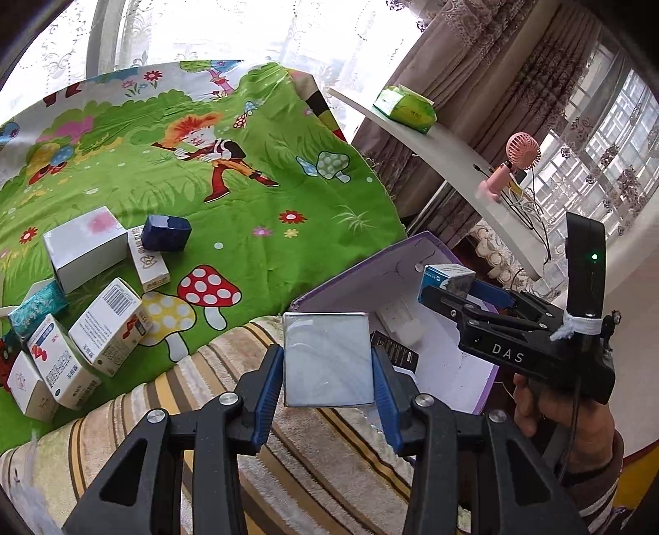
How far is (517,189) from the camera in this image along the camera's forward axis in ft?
2.16

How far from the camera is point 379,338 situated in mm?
350

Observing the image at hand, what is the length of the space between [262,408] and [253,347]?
0.333ft

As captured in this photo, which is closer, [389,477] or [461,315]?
[389,477]

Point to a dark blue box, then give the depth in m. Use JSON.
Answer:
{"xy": [165, 233], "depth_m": 0.207}

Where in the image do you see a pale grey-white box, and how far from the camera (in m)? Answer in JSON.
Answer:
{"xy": [328, 359], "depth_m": 0.107}

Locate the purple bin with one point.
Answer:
[342,284]

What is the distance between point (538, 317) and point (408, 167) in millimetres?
1151

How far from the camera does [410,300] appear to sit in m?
0.47

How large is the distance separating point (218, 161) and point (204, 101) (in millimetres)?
206

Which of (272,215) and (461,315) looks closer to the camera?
(461,315)

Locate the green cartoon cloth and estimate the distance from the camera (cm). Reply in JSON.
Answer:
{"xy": [268, 198], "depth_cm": 32.9}

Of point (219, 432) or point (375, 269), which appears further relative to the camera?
point (375, 269)

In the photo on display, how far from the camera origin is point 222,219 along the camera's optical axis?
282mm

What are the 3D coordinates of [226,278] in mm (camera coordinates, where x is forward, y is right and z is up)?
(244, -100, 6)

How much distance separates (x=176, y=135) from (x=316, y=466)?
51.2 centimetres

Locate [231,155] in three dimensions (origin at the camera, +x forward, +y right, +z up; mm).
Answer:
(364, -156, 215)

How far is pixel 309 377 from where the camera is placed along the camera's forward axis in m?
0.10

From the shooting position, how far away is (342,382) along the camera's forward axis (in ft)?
0.34

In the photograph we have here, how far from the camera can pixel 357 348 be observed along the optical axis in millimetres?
110

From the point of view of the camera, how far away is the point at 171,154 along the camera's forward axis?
0.32 meters
